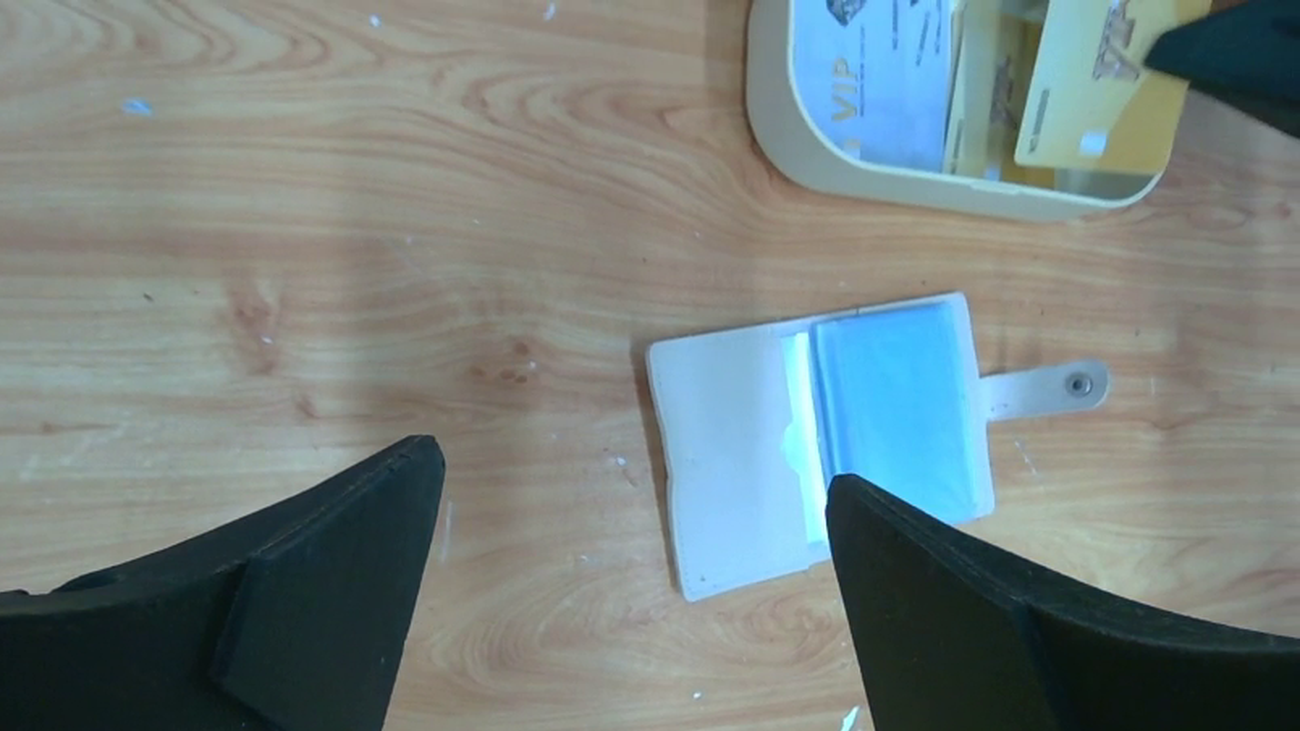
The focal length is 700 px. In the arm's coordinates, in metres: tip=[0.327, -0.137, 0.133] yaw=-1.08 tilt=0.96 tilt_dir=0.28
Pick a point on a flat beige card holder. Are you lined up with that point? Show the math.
Flat beige card holder: pixel (739, 469)
Where the gripper would land if lowered vertically: (535, 457)
Gap right in the image ~ 0.083 m
Gap up in the image ~ -0.004 m
Image right, in the arm's axes = (cos(yaw), sin(yaw)) = (cos(-1.08), sin(-1.08)) = (0.471, -0.882)
Image up, in the arm's axes = (-sin(yaw), cos(yaw)) = (0.882, 0.471)
Move = gap right * image right + gap up * image up = 0.083 * (0.471, -0.882) + (-0.004) * (0.882, 0.471) = (0.036, -0.075) m
Goal = tip + move = (0.327, -0.137) + (0.036, -0.075) = (0.363, -0.212) m
Distance to move = sqrt(0.036**2 + (-0.075)**2) = 0.083 m
Lined up (within 0.02 m)? 0.083 >= 0.02, so no
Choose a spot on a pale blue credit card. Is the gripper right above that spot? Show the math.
Pale blue credit card: pixel (883, 97)
Where the gripper would land if lowered vertically: (535, 457)
Gap right in the image ~ 0.142 m
Gap up in the image ~ 0.155 m
Image right, in the arm's axes = (cos(yaw), sin(yaw)) = (cos(-1.08), sin(-1.08)) = (0.471, -0.882)
Image up, in the arm's axes = (-sin(yaw), cos(yaw)) = (0.882, 0.471)
Move = gap right * image right + gap up * image up = 0.142 * (0.471, -0.882) + 0.155 * (0.882, 0.471) = (0.204, -0.052) m
Goal = tip + move = (0.327, -0.137) + (0.204, -0.052) = (0.531, -0.189) m
Distance to move = sqrt(0.204**2 + (-0.052)**2) = 0.211 m
Lined up (within 0.02 m)? 0.211 >= 0.02, so no
